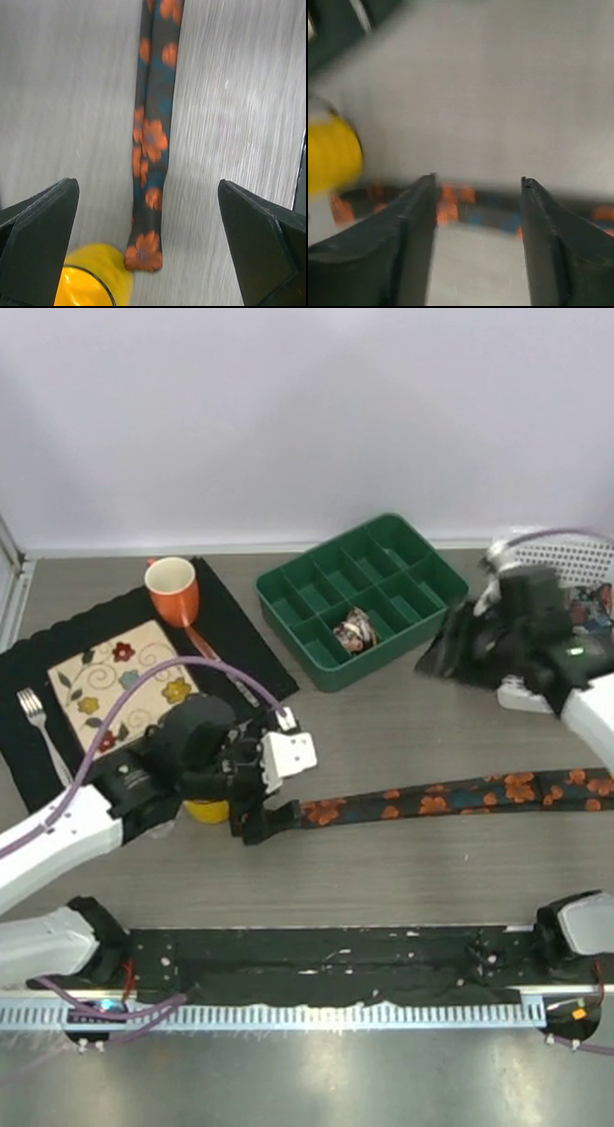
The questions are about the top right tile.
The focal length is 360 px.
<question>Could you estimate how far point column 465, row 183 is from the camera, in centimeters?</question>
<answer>~39.2 centimeters</answer>
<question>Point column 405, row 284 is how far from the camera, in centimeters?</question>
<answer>~8.4 centimeters</answer>
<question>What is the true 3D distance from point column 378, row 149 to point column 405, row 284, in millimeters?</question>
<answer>~377 millimeters</answer>
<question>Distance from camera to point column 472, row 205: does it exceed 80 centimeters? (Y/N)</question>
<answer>N</answer>
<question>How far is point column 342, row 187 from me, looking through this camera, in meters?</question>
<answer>~0.460 meters</answer>
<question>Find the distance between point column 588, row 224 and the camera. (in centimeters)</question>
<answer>~9.0 centimeters</answer>
